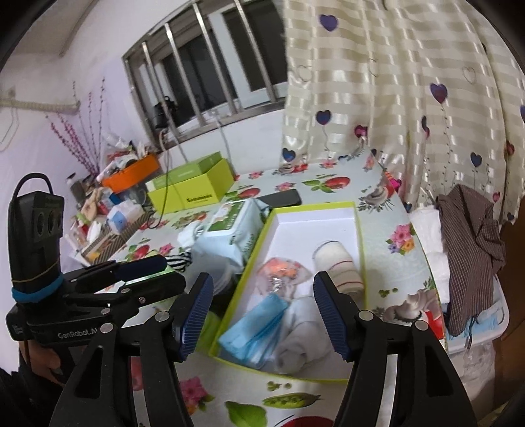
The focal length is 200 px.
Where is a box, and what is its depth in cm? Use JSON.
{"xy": [206, 189], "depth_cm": 56.4}
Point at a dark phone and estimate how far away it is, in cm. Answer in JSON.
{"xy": [288, 197], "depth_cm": 45.8}
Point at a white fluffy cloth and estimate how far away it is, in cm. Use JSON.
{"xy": [305, 340], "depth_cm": 14.9}
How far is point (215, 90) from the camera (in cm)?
66.5
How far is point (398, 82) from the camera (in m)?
0.351
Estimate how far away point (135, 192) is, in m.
0.733
